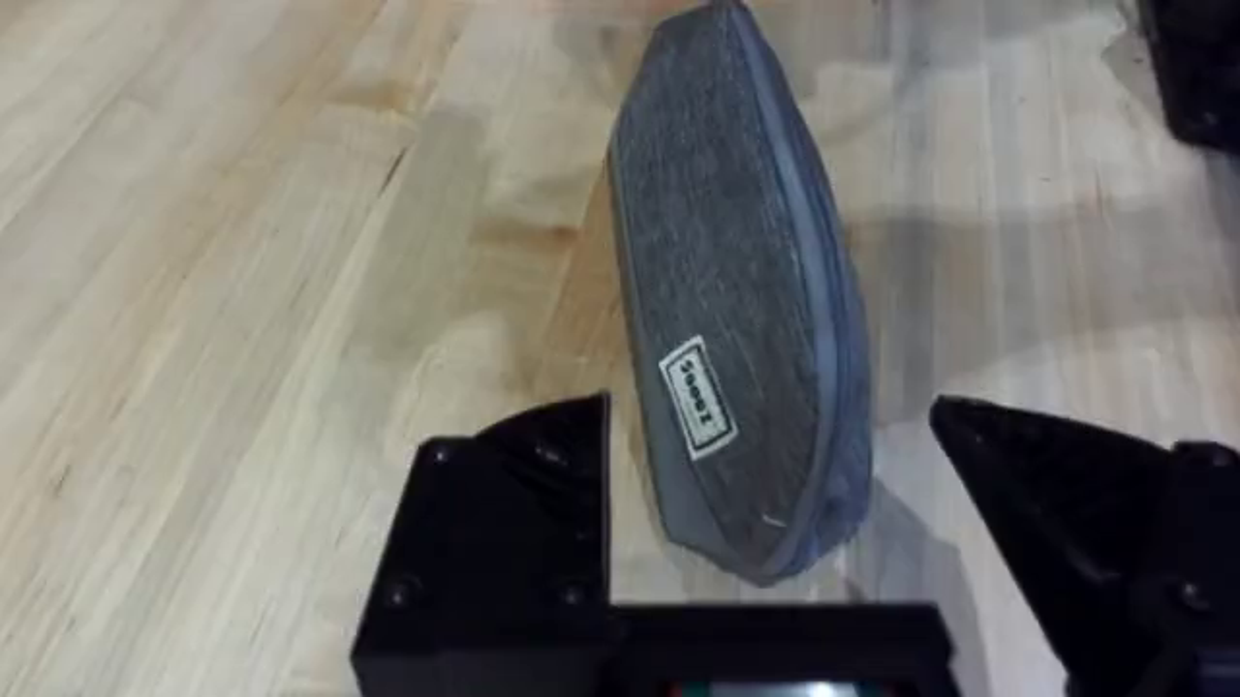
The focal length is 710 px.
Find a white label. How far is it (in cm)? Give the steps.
Position in the image: (708, 426)
Edge pixels: (678, 350), (716, 449)
Size in pixels = sqrt((716 - 678)^2 + (449 - 350)^2) = 106 px
Actual size ≈ 3.5 cm
Depth = focal length * actual size / size in pixels = 710 * 3.5 / 106 = 23.4 cm
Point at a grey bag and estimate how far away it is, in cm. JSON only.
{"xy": [743, 299], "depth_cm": 21.9}
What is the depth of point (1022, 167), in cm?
35.9
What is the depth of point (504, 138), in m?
0.338
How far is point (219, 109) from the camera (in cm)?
33.2
